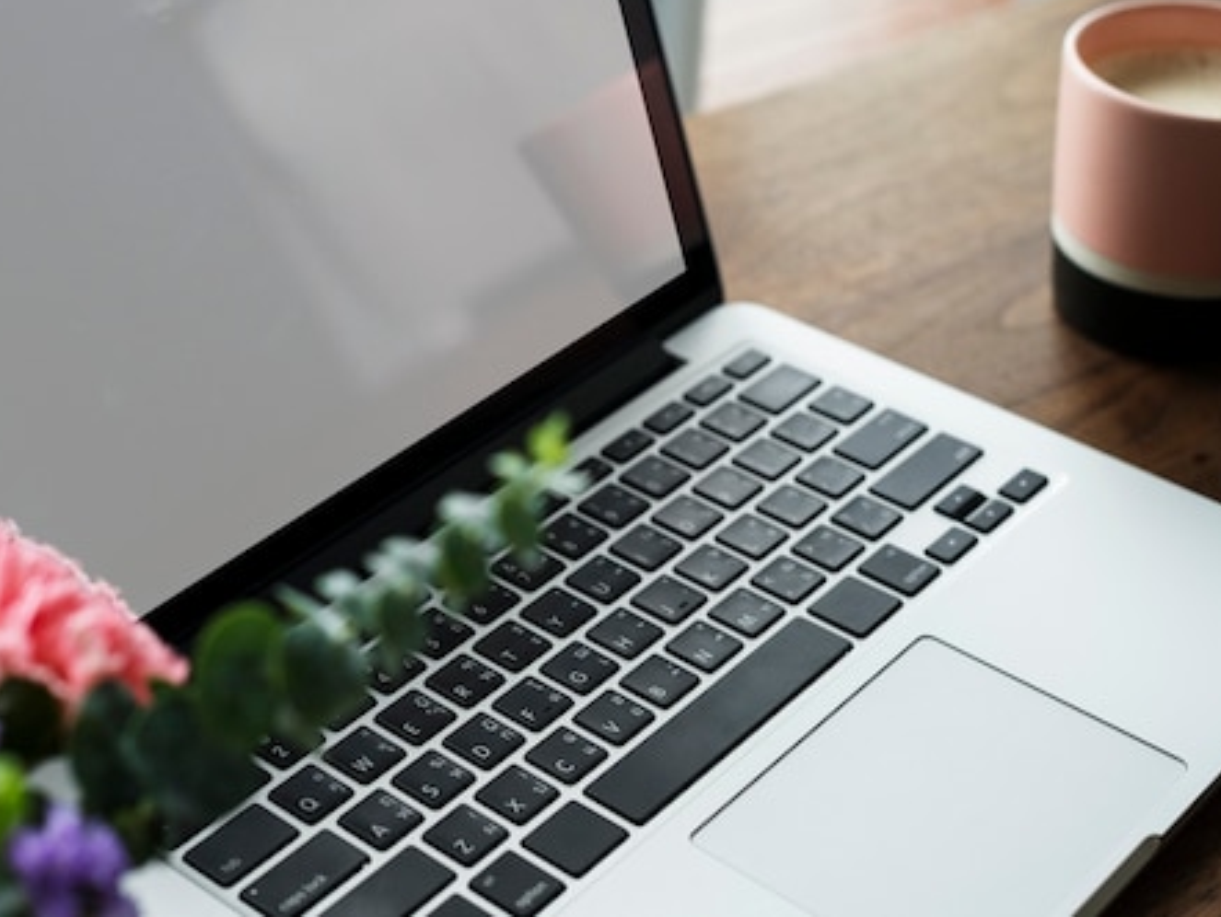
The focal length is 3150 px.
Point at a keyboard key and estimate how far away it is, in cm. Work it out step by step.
Location: (716, 722)
Edges: (606, 807), (830, 631)
Apparent size = √((830 - 606)² + (807 - 631)²) = 285 px
True size ≈ 8.0 cm
Distance = focal length × true size / apparent size = 3150 × 8.0 / 285 = 88.4 cm
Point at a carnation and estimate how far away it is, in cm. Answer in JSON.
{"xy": [9, 617], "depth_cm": 54.0}
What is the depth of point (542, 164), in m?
0.997
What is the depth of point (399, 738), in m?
0.868
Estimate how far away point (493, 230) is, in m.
0.983
